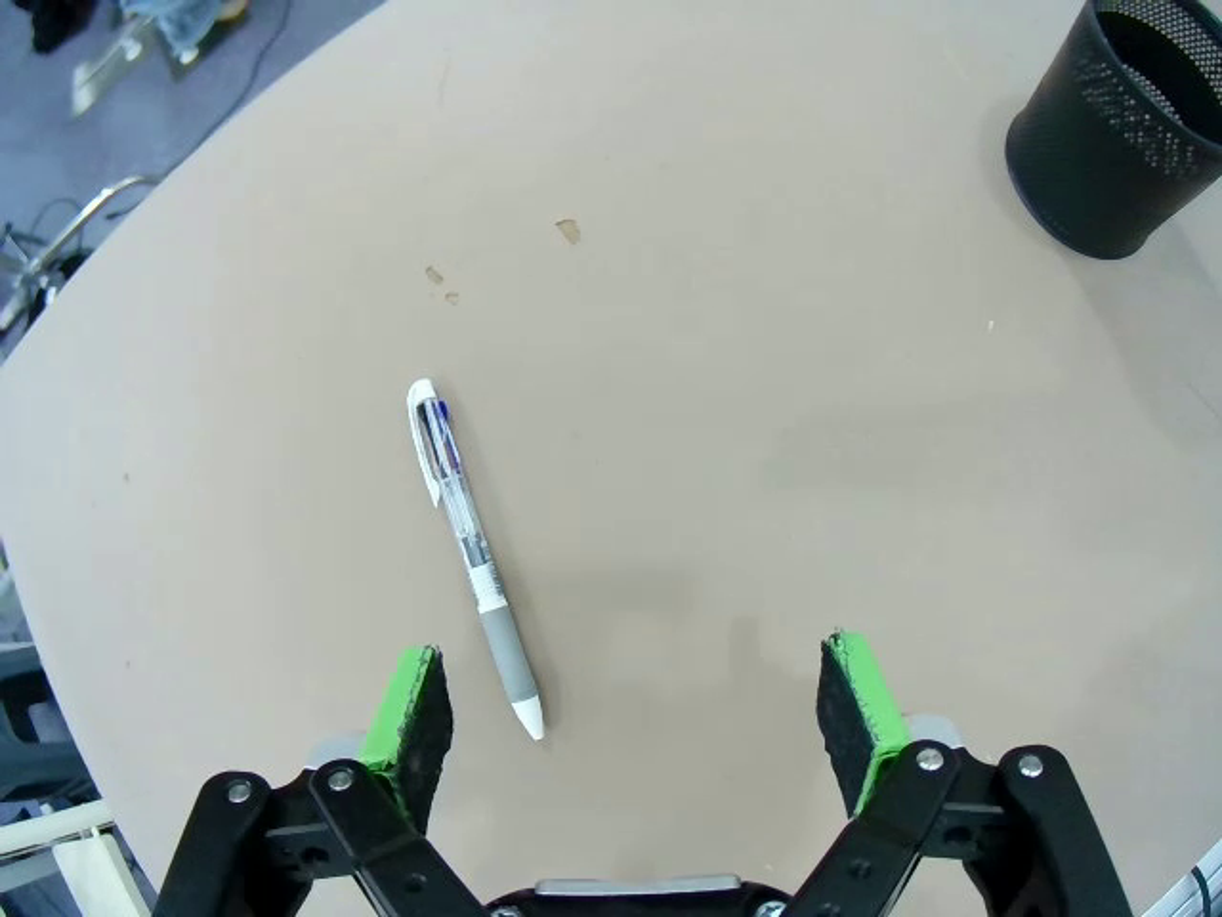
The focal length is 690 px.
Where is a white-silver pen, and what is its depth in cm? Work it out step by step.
Pixel: (472, 554)
Endpoints: (416, 383), (529, 736)
Size in pixels = sqrt((529 - 416)^2 + (736 - 383)^2) = 371 px
Actual size ≈ 13.9 cm
Depth = focal length * actual size / size in pixels = 690 * 13.9 / 371 = 25.9 cm
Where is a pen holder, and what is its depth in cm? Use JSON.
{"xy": [1117, 125], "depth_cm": 16.0}
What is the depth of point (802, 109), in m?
0.255
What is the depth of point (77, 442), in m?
0.291
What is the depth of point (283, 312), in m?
0.278
